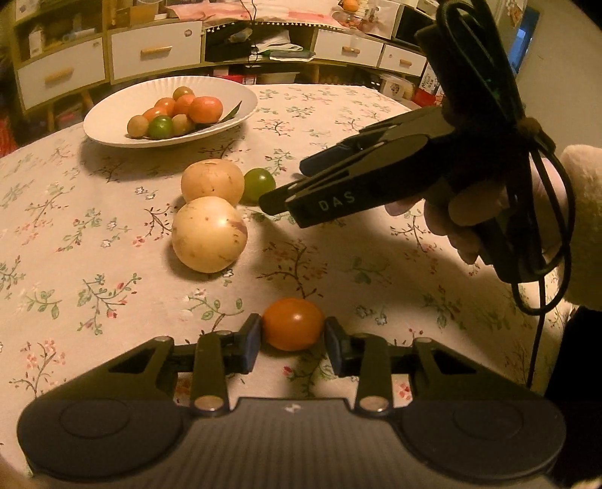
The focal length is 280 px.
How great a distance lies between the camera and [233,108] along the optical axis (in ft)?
1.002

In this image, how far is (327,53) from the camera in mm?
1127

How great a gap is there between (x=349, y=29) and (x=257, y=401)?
1.599 meters

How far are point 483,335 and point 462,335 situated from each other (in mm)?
24

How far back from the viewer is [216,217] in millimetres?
168

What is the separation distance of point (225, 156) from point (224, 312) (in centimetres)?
18.3

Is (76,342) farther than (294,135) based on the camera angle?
No

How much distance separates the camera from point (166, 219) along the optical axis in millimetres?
210

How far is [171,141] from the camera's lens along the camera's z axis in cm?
21.2

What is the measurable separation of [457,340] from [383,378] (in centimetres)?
14.3

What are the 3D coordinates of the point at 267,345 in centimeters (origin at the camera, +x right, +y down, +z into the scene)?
(-1.5, 5.2, 16.1)

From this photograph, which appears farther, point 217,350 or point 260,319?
point 260,319

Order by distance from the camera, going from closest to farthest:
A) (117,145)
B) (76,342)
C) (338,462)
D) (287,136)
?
(338,462) < (76,342) < (117,145) < (287,136)

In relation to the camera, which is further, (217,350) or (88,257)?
(88,257)

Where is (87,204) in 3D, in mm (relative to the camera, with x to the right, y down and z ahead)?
(-189, -49, 204)

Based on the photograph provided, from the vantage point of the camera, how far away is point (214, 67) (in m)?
0.978

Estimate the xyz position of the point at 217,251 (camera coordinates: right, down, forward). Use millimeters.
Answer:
(-46, -4, 169)

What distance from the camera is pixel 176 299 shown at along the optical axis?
170 millimetres

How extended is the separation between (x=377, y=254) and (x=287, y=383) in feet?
0.409

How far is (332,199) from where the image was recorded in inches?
5.56

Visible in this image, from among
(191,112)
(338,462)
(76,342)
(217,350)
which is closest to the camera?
(338,462)

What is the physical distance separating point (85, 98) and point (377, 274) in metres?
1.219

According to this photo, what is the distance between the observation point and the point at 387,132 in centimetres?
16.5
